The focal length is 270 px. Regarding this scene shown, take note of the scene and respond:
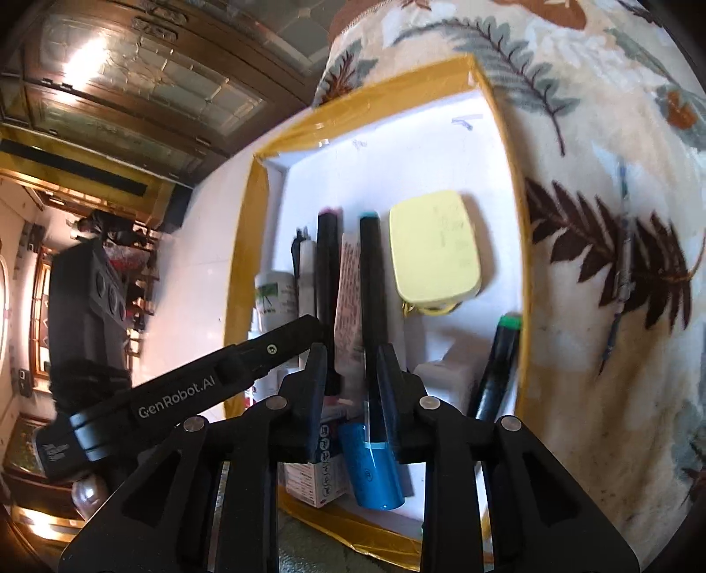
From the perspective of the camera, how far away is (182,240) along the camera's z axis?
1990mm

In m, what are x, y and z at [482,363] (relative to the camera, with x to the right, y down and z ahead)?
(0.071, 0.040, 0.130)

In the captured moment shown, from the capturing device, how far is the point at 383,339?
0.487 feet

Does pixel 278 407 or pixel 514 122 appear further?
pixel 514 122

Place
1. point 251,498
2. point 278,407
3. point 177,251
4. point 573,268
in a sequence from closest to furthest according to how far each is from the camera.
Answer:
point 251,498
point 278,407
point 573,268
point 177,251

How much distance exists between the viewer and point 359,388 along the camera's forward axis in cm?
16.8

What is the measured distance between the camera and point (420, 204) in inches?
5.67

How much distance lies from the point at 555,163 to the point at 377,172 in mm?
129

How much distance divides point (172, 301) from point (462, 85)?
7.817ft

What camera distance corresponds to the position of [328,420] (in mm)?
164

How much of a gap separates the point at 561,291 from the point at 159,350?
2761mm

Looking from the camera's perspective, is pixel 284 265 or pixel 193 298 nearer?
pixel 284 265

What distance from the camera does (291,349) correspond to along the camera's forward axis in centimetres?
14.2

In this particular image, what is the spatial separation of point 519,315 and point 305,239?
17.2 centimetres

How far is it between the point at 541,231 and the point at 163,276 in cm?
294.0

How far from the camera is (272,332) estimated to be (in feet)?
0.45

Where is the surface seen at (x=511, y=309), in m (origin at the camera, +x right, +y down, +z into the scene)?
(0.084, 0.011, 0.125)

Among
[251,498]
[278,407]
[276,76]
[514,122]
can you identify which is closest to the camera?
[251,498]

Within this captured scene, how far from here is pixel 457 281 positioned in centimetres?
12.6

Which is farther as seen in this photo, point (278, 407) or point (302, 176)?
point (302, 176)

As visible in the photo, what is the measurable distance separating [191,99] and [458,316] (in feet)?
5.48

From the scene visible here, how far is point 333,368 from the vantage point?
0.18 metres

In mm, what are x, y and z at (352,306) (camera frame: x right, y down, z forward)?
(2, 12, 176)
